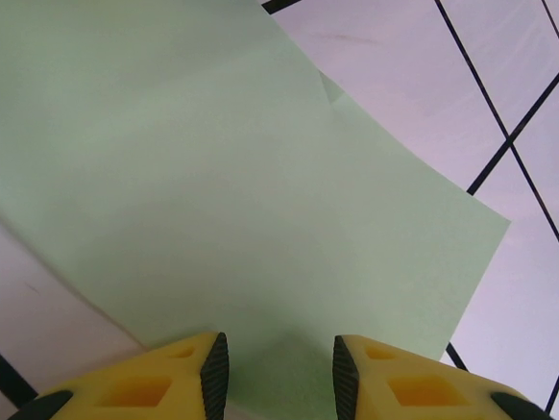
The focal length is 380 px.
how much further is the surface at (388, 148) than the surface at (244, 262) from the cam
A) 3.6 centimetres B) 1.8 centimetres
Answer: A
Tell me if the surface at (215, 140) is beyond 30 centimetres from the camera.
A) No B) Yes
Answer: A
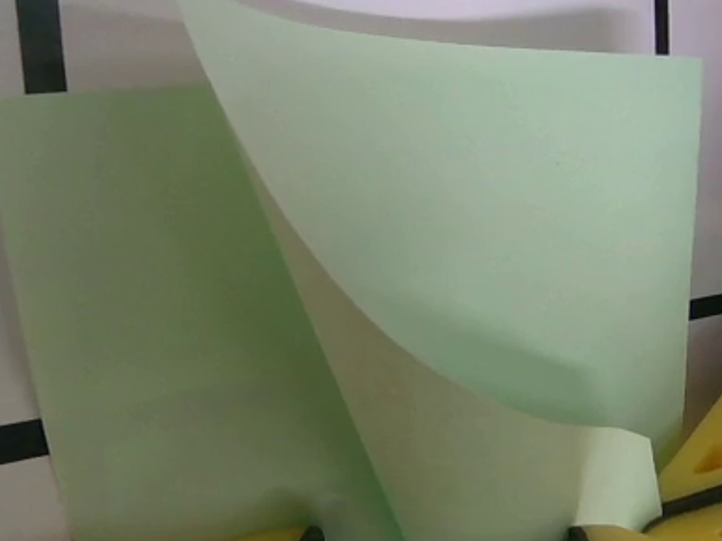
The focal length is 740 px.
Tell me if the surface at (497, 359) is beyond 20 centimetres from the camera.
A) No B) Yes
Answer: A
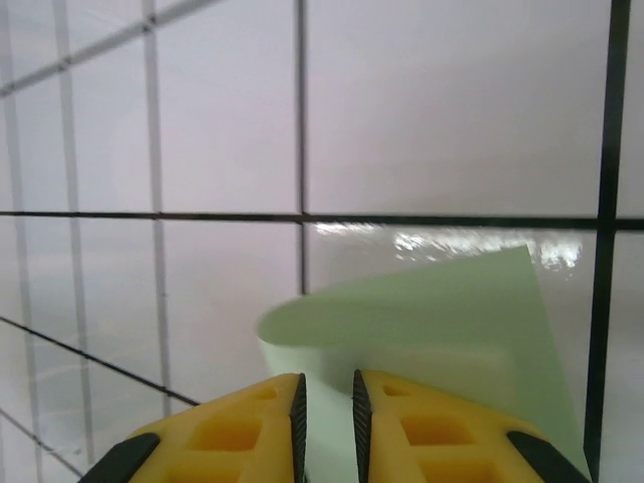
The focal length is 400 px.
Tell me if the surface at (250, 119) is beyond 10 centimetres from the camera.
A) No B) Yes
Answer: B
